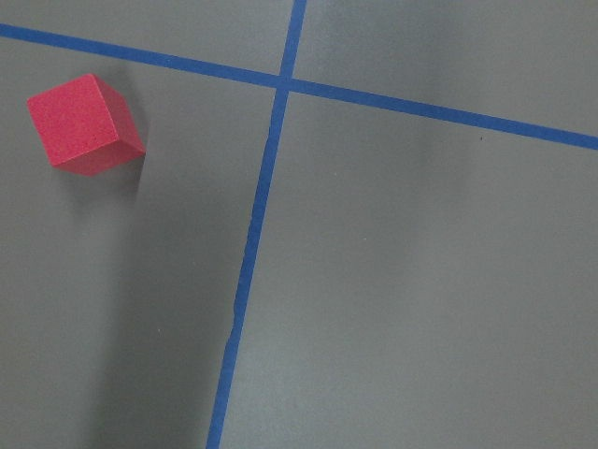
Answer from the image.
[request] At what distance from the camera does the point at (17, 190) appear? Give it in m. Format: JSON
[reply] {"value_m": 0.339}
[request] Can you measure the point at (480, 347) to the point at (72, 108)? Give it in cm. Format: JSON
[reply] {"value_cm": 34.6}
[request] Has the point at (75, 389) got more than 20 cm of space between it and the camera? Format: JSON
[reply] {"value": true}
